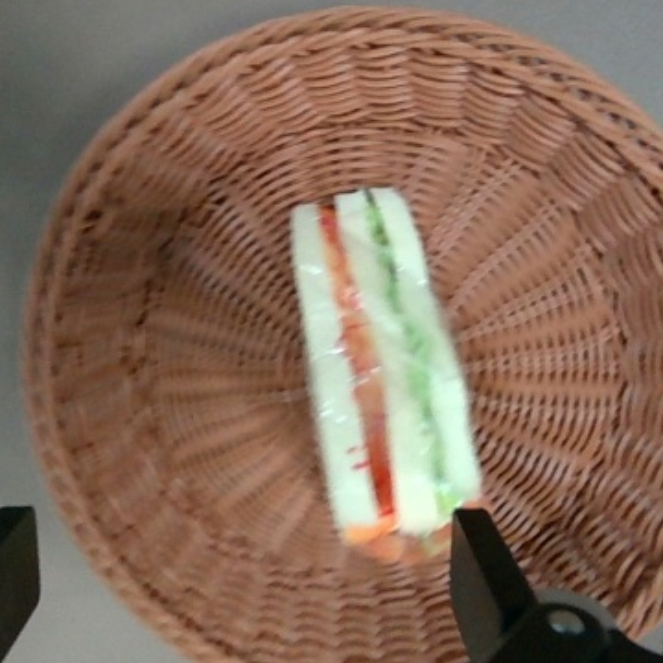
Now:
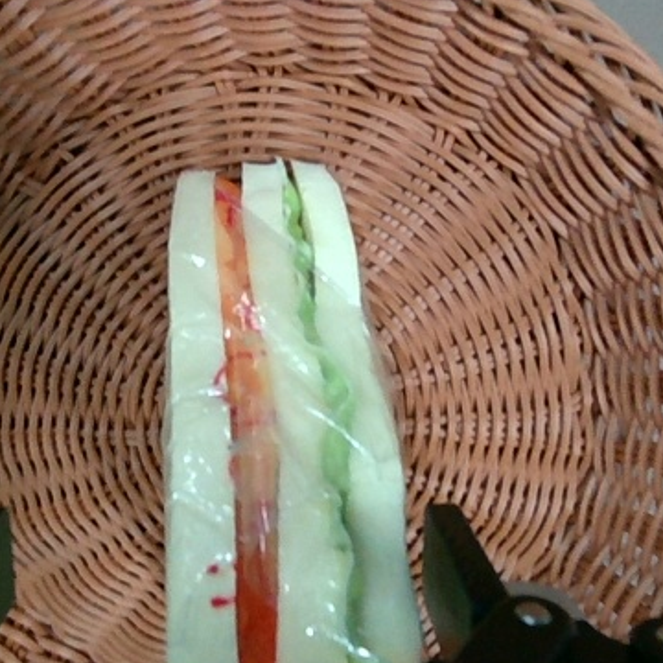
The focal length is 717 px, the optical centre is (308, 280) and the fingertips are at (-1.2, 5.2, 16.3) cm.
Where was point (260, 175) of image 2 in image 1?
[348, 202]
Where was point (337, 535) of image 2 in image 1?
[423, 425]
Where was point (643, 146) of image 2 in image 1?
[614, 146]
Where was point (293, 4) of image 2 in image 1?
[355, 82]
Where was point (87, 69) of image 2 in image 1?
[220, 146]
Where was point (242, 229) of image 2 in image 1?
[341, 242]
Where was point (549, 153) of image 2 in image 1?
[554, 155]
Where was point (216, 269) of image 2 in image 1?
[327, 273]
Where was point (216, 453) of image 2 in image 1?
[343, 387]
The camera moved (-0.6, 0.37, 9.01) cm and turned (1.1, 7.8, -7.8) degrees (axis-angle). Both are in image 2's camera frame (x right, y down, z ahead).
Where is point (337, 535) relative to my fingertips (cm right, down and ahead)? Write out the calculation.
Match in image 1: (423, 425)
Lens distortion: small
Corrected for the turn = (423, 425) rotated by (-1.1, -7.8, 7.8) degrees = (304, 445)
Shift in y = 445 - 535 = -90 px
Pixels from centre = 445 - 280 = 165 px
Depth = (focal length * move down - pixels from centre * move ahead) / shift = (717 * 0.37 - 165 * 9.01) / (-90) = (265.29 - 1486.65) / (-90) = -1221.36 / (-90) = 13.6 cm
Right of the camera = (x - centre x) * depth / focal length = (337 - 308) * 13.6 / 717 = 0.6 cm
Down from the camera = (y - centre y) * depth / focal length = (535 - 280) * 13.6 / 717 = 4.8 cm
Offset = (right, down, depth) - fingertips = (0.6, 4.8, 13.6) - (-1.2, 5.2, 16.3) = (1.8, -0.4, -2.7) cm
If I closed now, would that point be between the fingertips? maybe
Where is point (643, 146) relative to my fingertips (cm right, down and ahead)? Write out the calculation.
Match in image 1: (614, 146)
Lens distortion: small
Corrected for the turn = (614, 146) rotated by (-1.1, -7.8, 7.8) degrees = (517, 200)
Shift in x = 517 - 643 = -126 px
Pixels from centre = 517 - 308 = 209 px
Depth = (focal length * move right - pixels from centre * move ahead) / shift = (717 * (-0.6) - 209 * 9.01) / (-126) = (-430.2 - 1883.09) / (-126) = -2313.29 / (-126) = 18.4 cm
Right of the camera = (x - centre x) * depth / focal length = (643 - 308) * 18.4 / 717 = 8.6 cm
Down from the camera = (y - centre y) * depth / focal length = (146 - 280) * 18.4 / 717 = -3.4 cm
Offset = (right, down, depth) - fingertips = (8.6, -3.4, 18.4) - (-1.2, 5.2, 16.3) = (9.8, -8.6, 2.1) cm
If I closed now, would that point be between the fingertips? no
